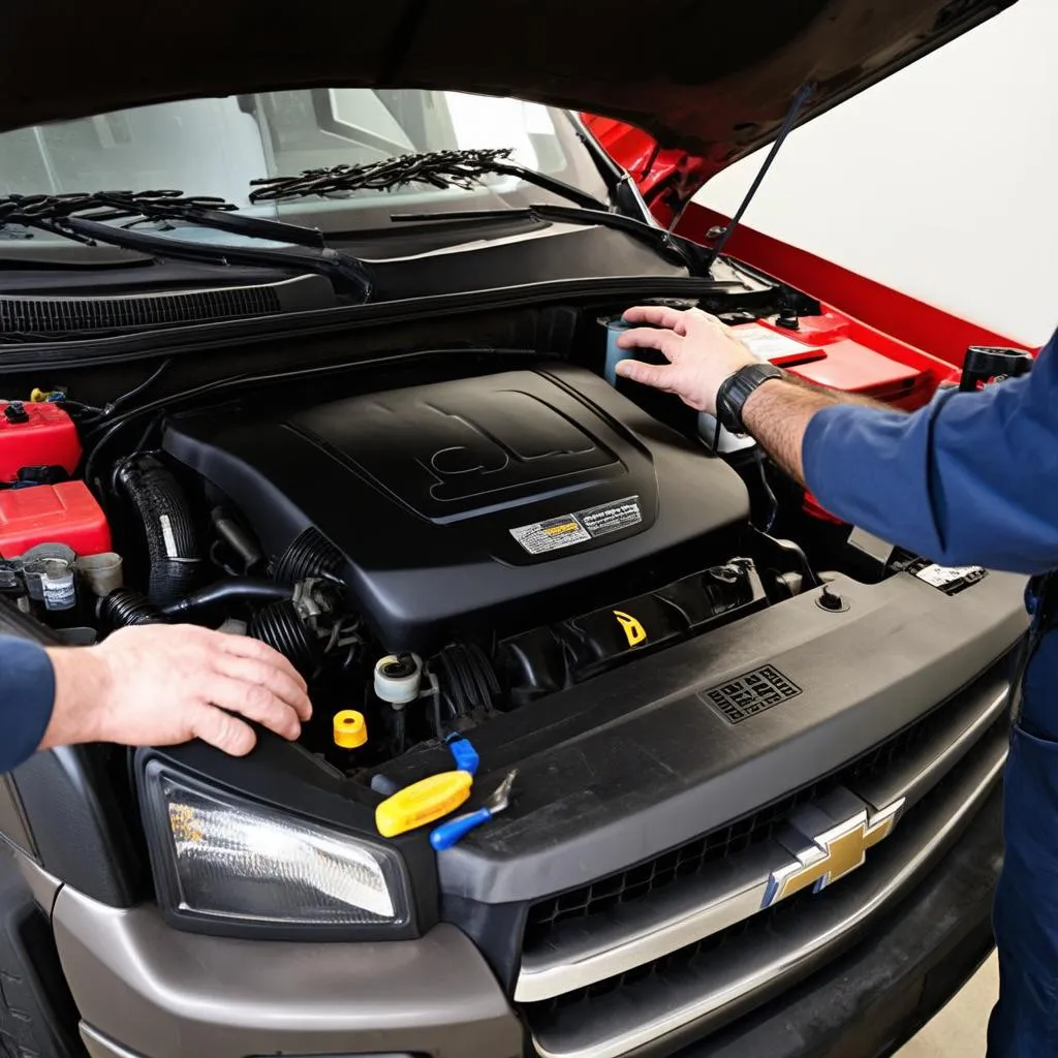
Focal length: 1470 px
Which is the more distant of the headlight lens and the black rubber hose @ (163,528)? The black rubber hose.
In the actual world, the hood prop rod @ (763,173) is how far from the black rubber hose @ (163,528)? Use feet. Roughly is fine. 3 feet.
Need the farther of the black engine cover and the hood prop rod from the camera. The hood prop rod.
